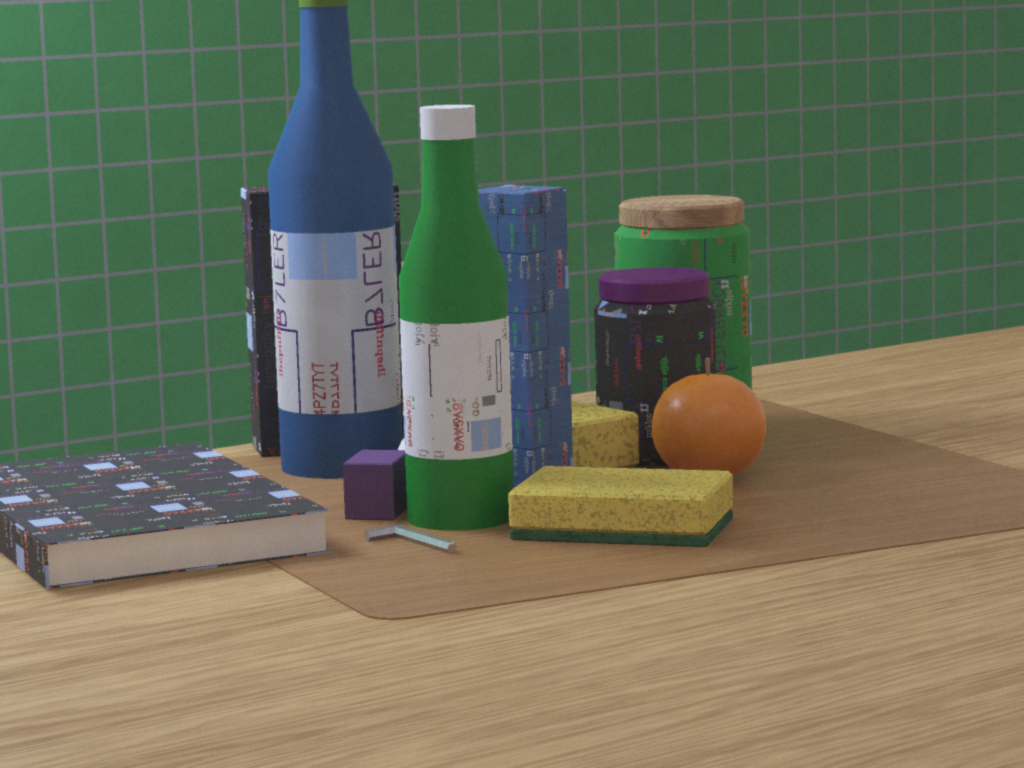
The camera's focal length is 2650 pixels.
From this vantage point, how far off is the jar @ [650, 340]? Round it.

5 feet.

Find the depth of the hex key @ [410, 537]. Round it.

5 feet.

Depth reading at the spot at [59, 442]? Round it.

7 feet.

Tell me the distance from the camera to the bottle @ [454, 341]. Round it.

5 feet.

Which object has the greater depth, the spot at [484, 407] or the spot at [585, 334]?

The spot at [585, 334].

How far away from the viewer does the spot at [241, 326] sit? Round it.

7 feet.

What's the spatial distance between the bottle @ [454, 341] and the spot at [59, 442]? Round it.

2 feet.

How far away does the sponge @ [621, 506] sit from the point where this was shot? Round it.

5 feet.

